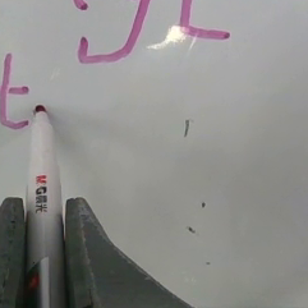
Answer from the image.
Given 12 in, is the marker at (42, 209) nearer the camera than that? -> yes
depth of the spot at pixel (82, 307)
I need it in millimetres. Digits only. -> 81
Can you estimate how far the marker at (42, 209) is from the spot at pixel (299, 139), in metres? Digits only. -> 0.101
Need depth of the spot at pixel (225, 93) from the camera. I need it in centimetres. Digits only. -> 18.8
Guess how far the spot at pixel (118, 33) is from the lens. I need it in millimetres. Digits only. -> 175
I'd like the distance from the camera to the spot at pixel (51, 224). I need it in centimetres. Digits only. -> 12.9
